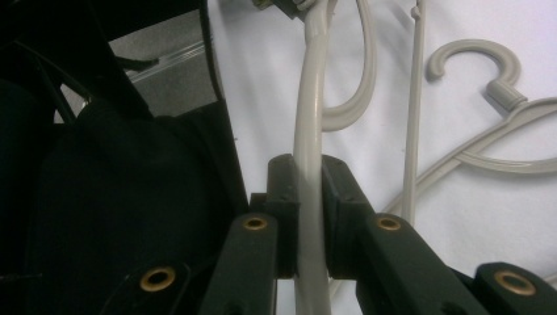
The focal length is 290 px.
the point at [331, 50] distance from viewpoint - 29 centimeters
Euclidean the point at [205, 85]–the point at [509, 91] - 111 centimeters
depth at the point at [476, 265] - 18 centimeters
